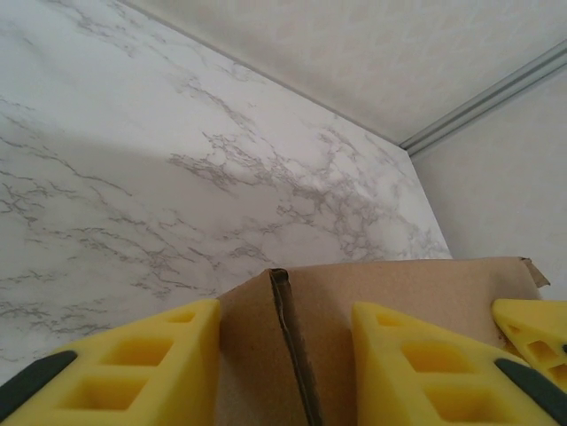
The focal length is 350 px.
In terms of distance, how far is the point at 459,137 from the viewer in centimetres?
71.2

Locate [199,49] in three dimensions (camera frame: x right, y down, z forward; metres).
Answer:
(-0.090, -0.177, 0.378)

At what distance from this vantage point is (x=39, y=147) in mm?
214

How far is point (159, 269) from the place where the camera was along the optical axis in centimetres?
23.5

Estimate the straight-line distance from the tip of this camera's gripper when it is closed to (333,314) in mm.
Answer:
14

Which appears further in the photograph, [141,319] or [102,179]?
[102,179]

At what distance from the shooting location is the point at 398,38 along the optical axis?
0.487 m

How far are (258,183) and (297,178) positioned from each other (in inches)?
2.62

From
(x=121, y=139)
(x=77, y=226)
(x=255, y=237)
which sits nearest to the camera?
(x=77, y=226)

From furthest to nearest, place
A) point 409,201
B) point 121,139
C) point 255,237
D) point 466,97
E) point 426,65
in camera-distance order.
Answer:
point 466,97 → point 409,201 → point 426,65 → point 255,237 → point 121,139

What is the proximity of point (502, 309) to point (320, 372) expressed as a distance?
151mm

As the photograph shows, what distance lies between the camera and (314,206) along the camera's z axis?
15.65 inches

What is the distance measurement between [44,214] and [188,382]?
184 millimetres

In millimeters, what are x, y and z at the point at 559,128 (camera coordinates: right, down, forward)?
(479, -144, 593)

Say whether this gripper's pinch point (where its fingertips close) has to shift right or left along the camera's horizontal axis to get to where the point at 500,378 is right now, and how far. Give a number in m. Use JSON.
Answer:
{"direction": "right", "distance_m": 0.035}

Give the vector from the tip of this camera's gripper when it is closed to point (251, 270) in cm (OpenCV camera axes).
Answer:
(-2.7, 1.9, 19.5)

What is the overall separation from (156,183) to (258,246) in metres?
0.101

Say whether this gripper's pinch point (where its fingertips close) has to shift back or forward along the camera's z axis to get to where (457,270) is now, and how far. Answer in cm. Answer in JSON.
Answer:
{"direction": "forward", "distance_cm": 8.0}

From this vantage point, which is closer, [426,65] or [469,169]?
[426,65]

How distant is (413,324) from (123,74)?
0.988 ft

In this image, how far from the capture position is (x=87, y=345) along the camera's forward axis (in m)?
0.067

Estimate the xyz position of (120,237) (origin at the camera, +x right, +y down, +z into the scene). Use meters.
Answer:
(-0.106, 0.017, 0.226)

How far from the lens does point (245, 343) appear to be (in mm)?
88

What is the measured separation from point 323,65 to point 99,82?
1.087 feet

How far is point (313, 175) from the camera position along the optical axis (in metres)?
0.426

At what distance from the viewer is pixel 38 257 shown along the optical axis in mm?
189

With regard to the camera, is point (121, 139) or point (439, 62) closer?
point (121, 139)
